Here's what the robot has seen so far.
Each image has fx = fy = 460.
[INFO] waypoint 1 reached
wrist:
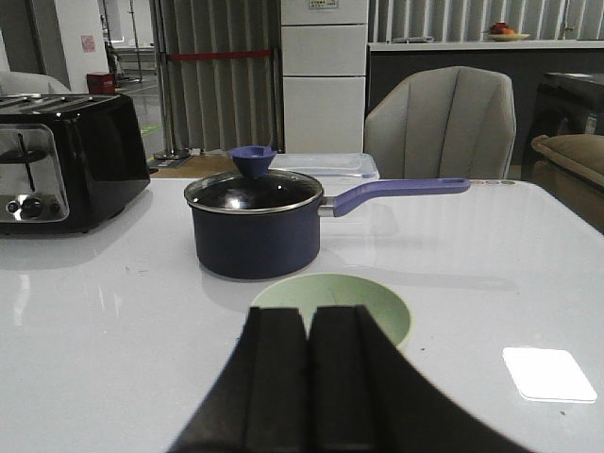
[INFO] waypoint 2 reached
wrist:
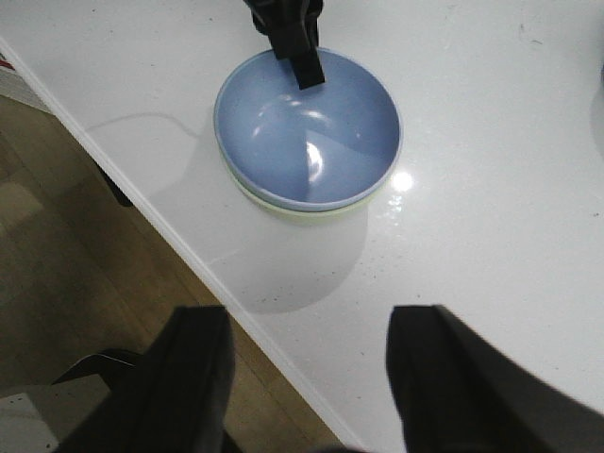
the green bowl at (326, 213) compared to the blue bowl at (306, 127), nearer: green bowl
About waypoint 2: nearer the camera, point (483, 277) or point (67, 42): point (483, 277)
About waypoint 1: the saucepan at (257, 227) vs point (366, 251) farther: point (366, 251)
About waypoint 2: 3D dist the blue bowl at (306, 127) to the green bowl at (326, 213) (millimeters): 100
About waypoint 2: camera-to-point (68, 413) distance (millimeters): 696
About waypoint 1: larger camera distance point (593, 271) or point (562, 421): point (593, 271)
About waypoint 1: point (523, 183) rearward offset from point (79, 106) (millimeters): 203
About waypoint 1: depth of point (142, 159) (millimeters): 856
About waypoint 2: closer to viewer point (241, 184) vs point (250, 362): point (241, 184)
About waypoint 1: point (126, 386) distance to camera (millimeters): 387
